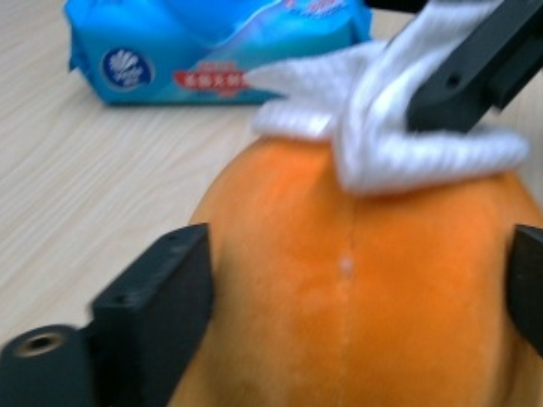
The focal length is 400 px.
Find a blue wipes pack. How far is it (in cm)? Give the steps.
Location: (212, 45)
Edge pixels: (70, 52), (324, 52)
Size in pixels = 324 − 70 = 254 px
Actual size ≈ 17.1 cm
Distance = focal length × actual size / size in pixels = 400 × 17.1 / 254 = 26.9 cm
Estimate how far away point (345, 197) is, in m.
0.082
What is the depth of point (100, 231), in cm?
21.9
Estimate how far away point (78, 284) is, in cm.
19.7
